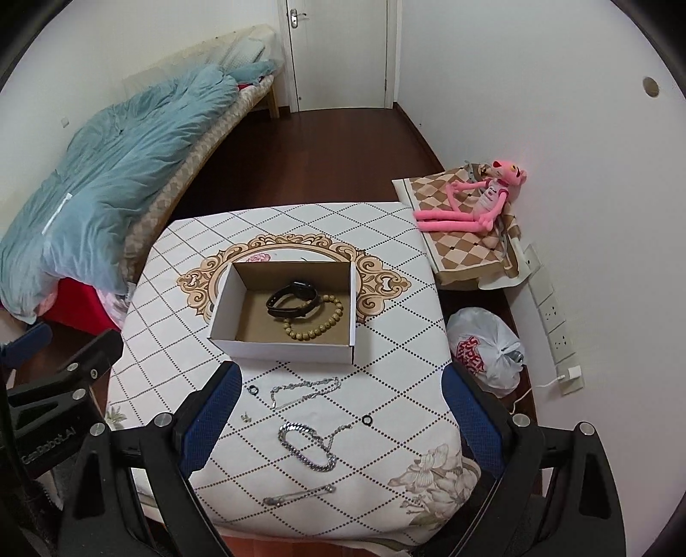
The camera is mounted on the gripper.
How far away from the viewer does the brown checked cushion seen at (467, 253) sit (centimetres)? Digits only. 72.4
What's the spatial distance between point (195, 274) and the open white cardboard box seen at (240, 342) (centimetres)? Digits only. 23.2
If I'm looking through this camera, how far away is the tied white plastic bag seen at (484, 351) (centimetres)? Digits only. 59.1
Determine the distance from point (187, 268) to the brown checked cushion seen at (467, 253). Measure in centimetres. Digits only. 72.9
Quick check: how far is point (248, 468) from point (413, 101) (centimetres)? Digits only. 212.4
